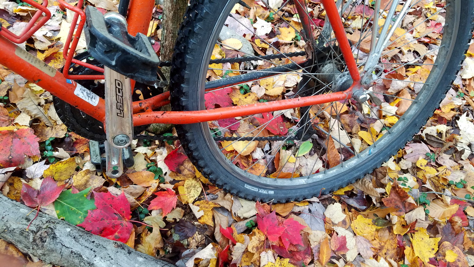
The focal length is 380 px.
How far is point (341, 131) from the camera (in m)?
0.730
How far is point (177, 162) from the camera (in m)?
0.612
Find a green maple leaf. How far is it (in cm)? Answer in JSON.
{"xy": [73, 206], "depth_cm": 52.7}
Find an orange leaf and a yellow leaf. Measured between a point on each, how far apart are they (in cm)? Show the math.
Orange leaf: at (332, 153), depth ≈ 68.2 cm
Yellow leaf: at (424, 244), depth ≈ 59.2 cm
Gap in the image plane ≈ 18.0 cm
Depth gap = 68.2 - 59.2 = 9.0 cm
Distance = √(gap in the image plane² + depth gap²) = √(18.0² + 9.0²) = 20.1 cm
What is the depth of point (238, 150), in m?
0.645
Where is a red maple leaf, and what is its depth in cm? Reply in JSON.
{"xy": [109, 217], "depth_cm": 52.0}
